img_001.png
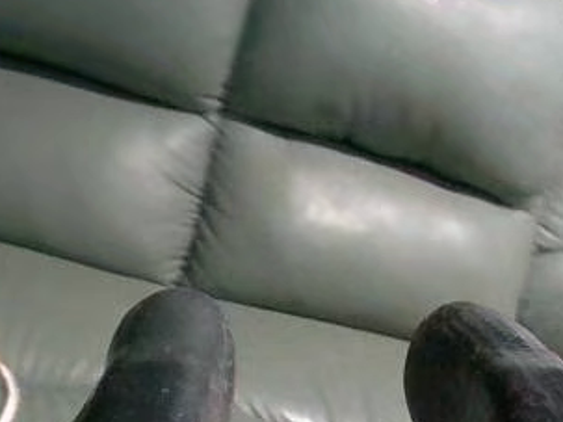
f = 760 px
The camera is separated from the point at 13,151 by 94 centimetres.
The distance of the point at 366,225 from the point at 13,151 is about 47 centimetres.
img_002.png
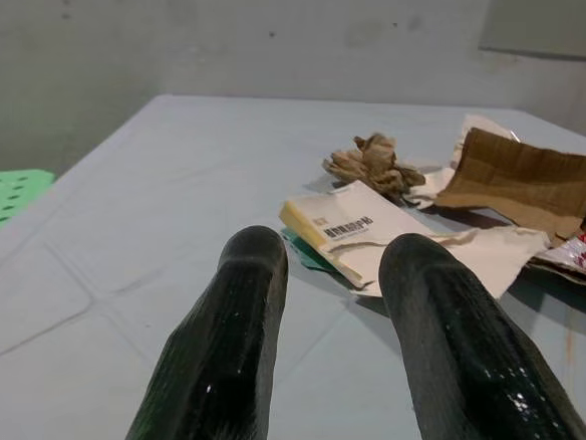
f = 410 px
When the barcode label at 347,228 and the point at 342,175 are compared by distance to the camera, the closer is the barcode label at 347,228.
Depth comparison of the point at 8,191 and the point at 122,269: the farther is the point at 8,191.
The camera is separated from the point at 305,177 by 42 centimetres.
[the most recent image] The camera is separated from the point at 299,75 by 86 centimetres.
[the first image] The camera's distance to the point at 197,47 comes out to 101 centimetres.
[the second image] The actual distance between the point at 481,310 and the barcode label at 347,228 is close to 22 centimetres.
